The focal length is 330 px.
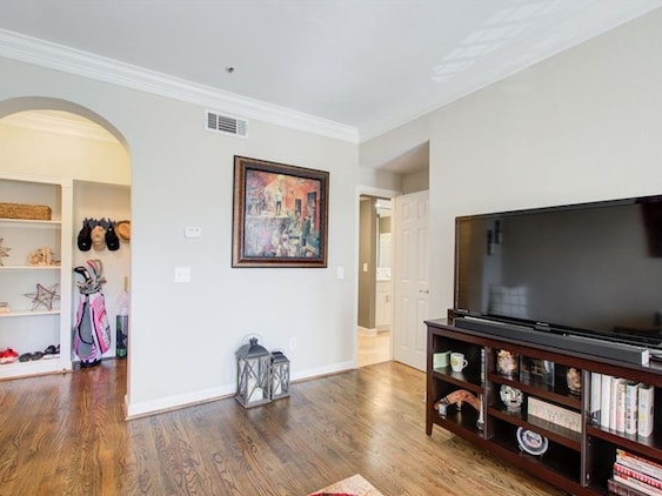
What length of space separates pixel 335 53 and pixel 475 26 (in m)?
0.94

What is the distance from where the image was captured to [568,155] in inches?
85.4

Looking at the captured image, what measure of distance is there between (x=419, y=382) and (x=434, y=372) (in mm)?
1193

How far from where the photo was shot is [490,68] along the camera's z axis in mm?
2559

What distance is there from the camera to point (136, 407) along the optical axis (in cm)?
266

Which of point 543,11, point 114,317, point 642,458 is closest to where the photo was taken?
point 642,458

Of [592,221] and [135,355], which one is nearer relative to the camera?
[592,221]

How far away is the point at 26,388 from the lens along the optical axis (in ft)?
10.2

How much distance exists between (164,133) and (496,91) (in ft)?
8.87

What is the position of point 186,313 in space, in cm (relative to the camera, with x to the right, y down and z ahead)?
(-127, 57, 291)

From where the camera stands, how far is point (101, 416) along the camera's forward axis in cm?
262

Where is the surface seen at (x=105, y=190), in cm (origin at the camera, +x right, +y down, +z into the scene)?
(-283, -71, 412)

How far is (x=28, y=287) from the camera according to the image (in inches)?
144

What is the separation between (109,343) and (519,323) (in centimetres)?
437

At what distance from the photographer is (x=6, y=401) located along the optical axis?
9.26 feet

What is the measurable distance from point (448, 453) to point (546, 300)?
1.20 m

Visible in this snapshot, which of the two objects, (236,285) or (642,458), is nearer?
(642,458)

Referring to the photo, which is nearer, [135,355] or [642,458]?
[642,458]

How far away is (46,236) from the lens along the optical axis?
3745 mm

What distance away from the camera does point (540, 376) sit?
2023mm

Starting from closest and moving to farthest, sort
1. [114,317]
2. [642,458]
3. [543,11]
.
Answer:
[642,458]
[543,11]
[114,317]

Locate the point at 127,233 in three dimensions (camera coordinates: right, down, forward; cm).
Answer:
(-252, -18, 409)

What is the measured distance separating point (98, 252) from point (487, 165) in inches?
172
